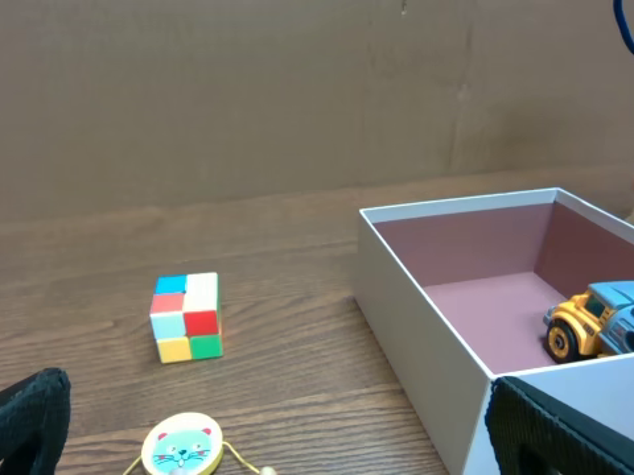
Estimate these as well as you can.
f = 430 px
Operator: Which is further off, the surface at (388, 316) or the surface at (188, 218)?
Robot: The surface at (188, 218) is the more distant one.
Operator: Compare the surface at (418, 428) with the surface at (618, 62): which one is closer to the camera?
Robot: The surface at (418, 428), I think.
Operator: Check the photo: how much farther is the surface at (482, 329) than the surface at (115, 445)?
Robot: By about 106 millimetres.
Operator: Is the gap between the camera and the surface at (32, 198) smaller than 1000 millimetres?
Robot: yes
Operator: Calculate the distance from the surface at (188, 218) to the surface at (32, 198).
Robot: 210 millimetres
